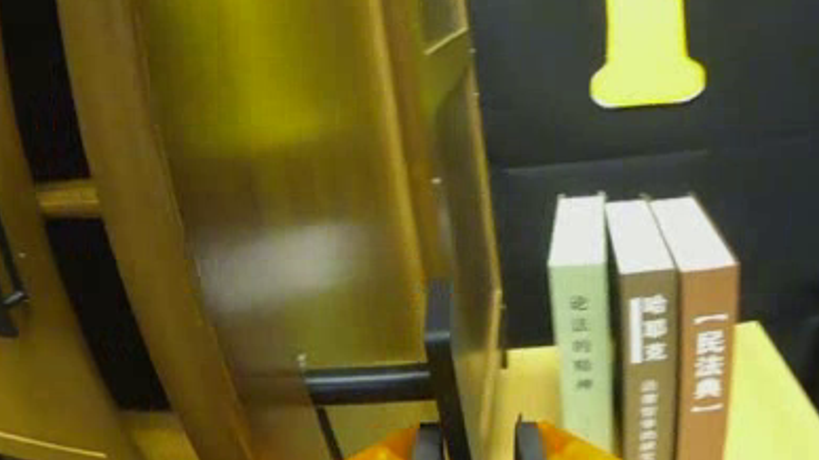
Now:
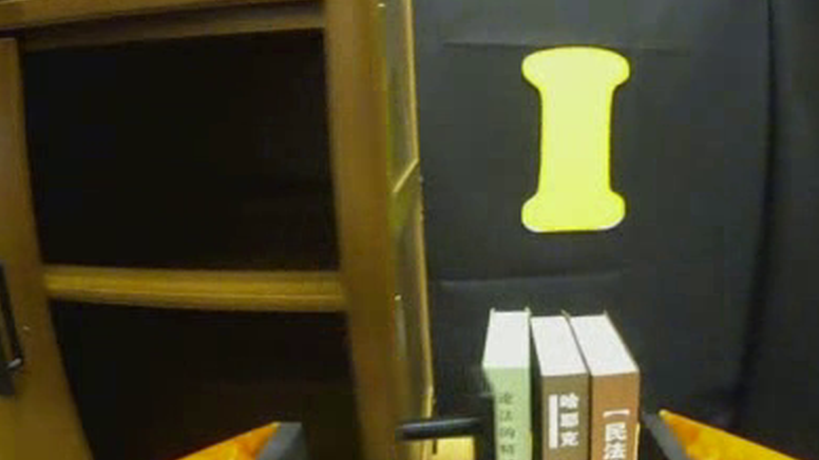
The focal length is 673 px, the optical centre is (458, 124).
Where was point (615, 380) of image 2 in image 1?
[708, 277]
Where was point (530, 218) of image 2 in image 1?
[601, 91]
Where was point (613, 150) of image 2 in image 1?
[686, 13]
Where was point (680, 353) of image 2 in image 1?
[776, 242]
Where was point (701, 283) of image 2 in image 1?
[795, 161]
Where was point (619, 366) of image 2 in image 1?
[712, 259]
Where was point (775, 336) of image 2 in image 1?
out of view
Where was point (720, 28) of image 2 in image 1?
out of view
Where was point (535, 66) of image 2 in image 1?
out of view
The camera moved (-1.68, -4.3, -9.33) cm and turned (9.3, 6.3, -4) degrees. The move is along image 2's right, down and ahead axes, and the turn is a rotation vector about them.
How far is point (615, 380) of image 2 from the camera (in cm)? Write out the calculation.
In image 1: (708, 277)
Lens distortion: too large to triangulate
Depth by eye ≈ 50.8 cm
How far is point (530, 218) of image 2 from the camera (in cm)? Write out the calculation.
In image 1: (601, 91)
Lens distortion: too large to triangulate
Depth by eye ≈ 101.2 cm
